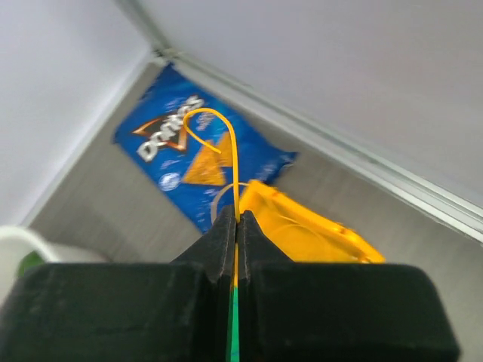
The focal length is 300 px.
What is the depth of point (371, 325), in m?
0.031
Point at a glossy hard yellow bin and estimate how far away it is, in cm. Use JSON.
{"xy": [307, 237], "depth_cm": 40.3}
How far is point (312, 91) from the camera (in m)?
0.403
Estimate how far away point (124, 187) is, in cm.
51.3
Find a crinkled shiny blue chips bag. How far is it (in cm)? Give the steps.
Pixel: (190, 173)
Opposite edges: (165, 194), (232, 110)
Span in the image = sqrt((232 - 165)^2 + (194 - 110)^2) = 107 px
Real span: about 16.9 cm
Distance = focal length * real span / span in the image = 300 * 16.9 / 107 = 47.4 cm
